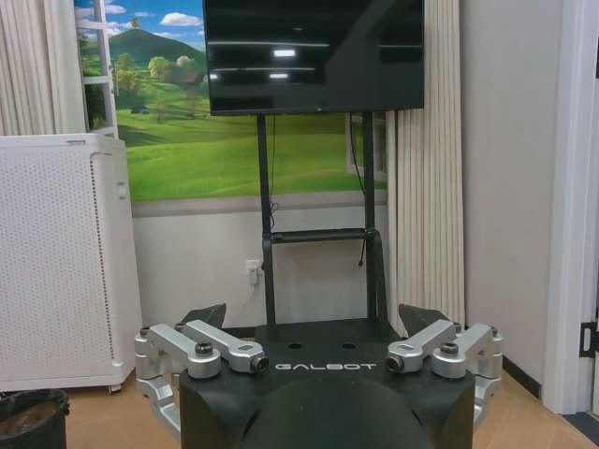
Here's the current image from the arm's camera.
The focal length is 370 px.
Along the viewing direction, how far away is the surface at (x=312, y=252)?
1.99 metres
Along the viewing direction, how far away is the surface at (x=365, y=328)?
1.88 metres
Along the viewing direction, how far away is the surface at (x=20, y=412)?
1.05 metres
